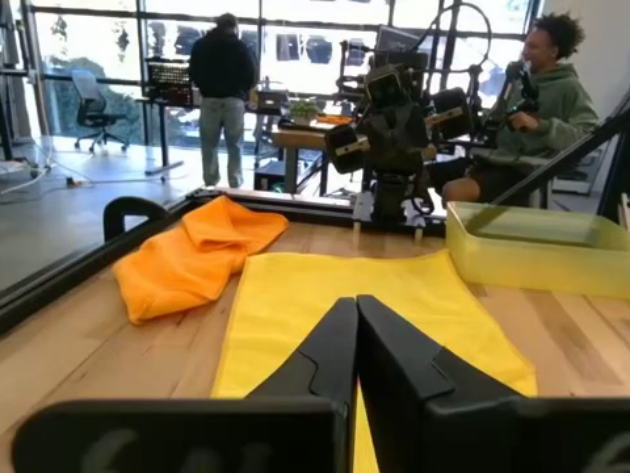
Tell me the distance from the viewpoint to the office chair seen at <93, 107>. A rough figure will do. 4.18 meters
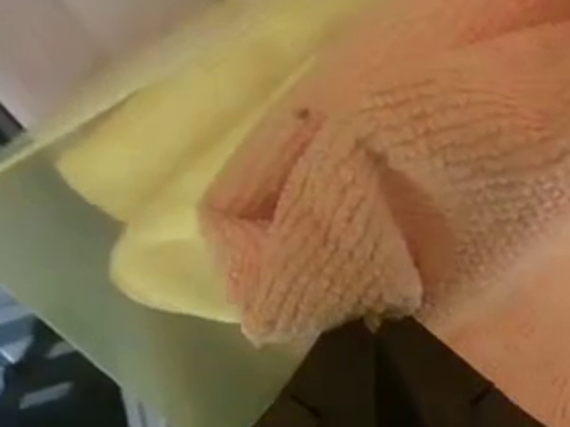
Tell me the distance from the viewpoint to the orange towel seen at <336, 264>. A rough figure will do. 0.10 meters
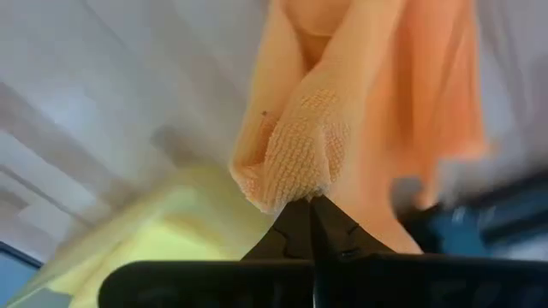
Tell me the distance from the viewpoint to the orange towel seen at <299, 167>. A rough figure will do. 0.10 meters
